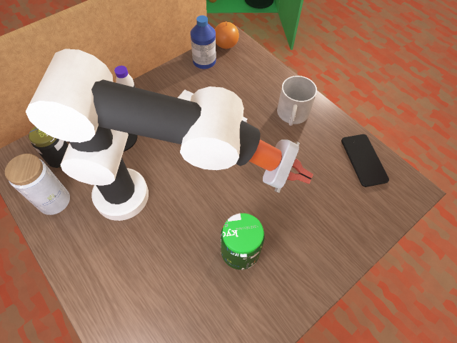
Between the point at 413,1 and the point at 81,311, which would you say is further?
the point at 413,1

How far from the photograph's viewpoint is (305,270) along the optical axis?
0.73 m

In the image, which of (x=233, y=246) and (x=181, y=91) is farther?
(x=181, y=91)

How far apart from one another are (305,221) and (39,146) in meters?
0.62

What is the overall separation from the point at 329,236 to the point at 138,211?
43.1cm

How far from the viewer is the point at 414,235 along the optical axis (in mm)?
1559

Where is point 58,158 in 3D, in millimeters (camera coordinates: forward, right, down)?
(812, -399, -31)

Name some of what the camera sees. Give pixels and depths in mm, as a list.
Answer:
- jar (241,241): 640 mm
- mug (298,92): 944 mm

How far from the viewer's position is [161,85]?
3.249 ft

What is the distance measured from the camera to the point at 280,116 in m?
0.94

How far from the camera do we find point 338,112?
37.45 inches

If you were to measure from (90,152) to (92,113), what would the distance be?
0.378 ft

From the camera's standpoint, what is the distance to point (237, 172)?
2.784 feet

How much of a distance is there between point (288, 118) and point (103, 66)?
0.53 metres

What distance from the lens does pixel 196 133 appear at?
0.51 metres

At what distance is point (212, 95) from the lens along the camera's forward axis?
545 mm

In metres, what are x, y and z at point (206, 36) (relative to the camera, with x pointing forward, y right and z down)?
(0.939, -0.059, -0.365)

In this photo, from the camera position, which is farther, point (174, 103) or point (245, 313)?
point (245, 313)
